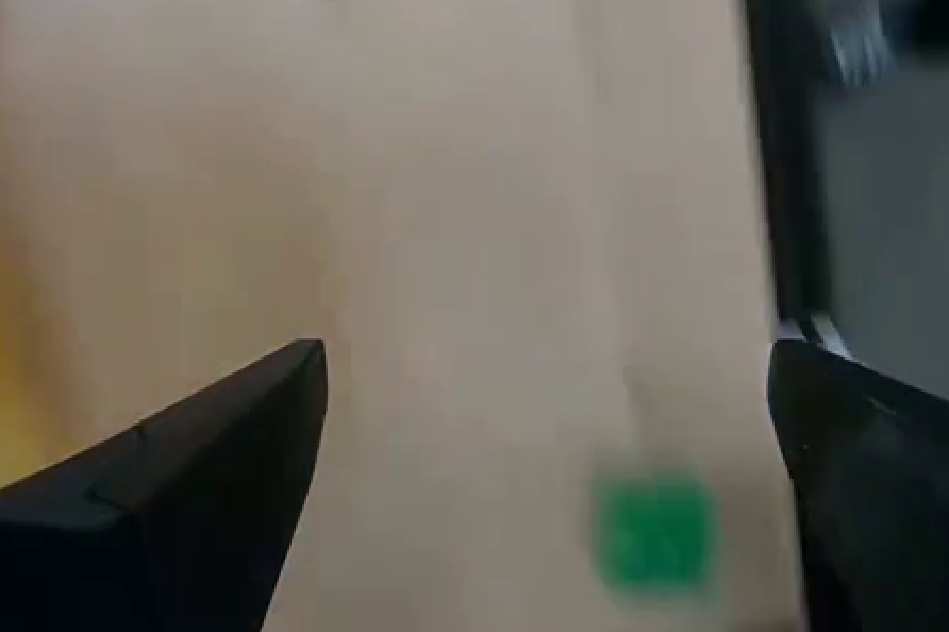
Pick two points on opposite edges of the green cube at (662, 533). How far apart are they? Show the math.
Physical span ≈ 4.4 cm
Edge pixels: (596, 533), (716, 533)
Span in pixels = 716 − 596 = 120 px
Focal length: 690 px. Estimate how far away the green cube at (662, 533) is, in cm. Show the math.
Depth = focal length × physical span / span in pixels = 690 × 4.4 / 120 = 25.3 cm
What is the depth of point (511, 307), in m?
0.224
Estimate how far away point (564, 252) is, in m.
0.224
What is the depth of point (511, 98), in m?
0.215
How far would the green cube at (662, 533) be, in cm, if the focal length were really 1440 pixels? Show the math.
Depth = focal length × physical span / span in pixels = 1440 × 4.4 / 120 = 52.8 cm
